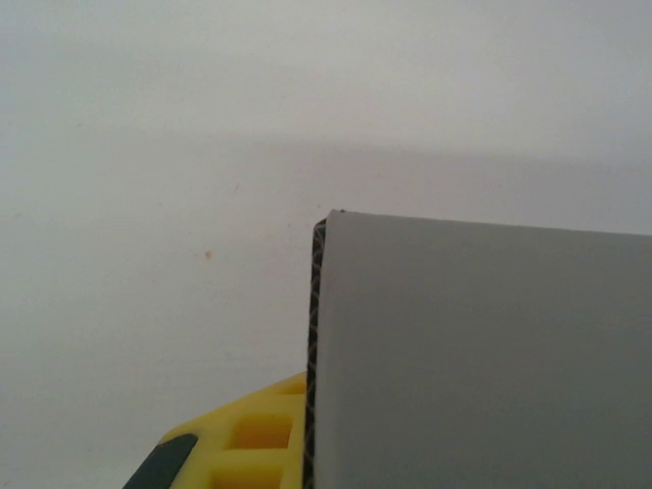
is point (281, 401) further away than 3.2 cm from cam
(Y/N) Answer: Y
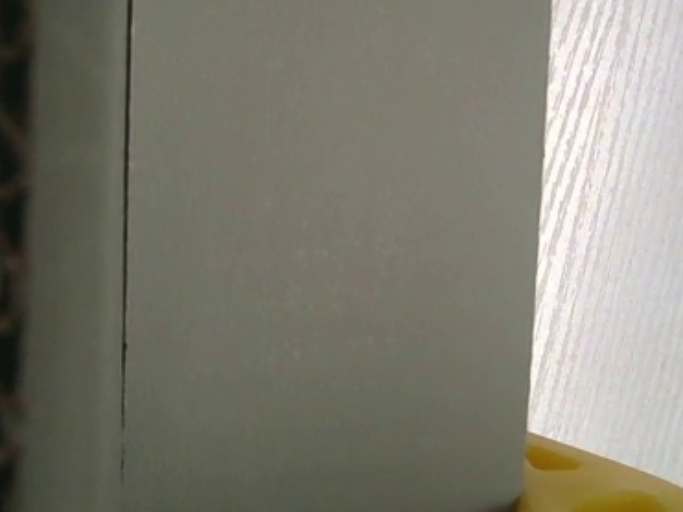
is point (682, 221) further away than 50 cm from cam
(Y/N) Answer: N
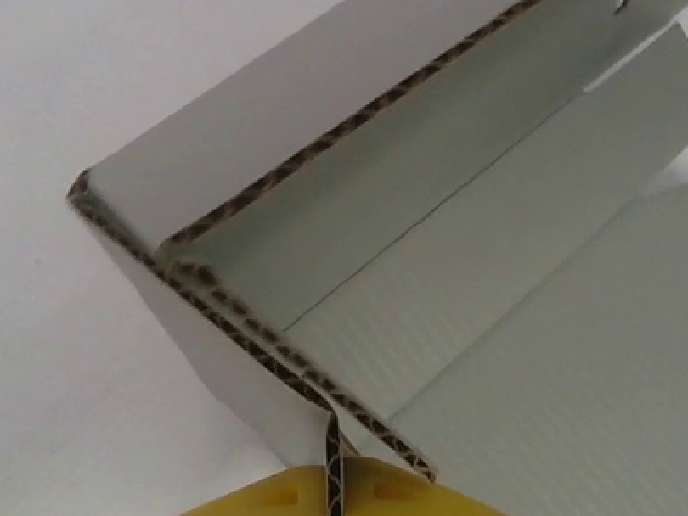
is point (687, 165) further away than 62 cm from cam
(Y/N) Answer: N
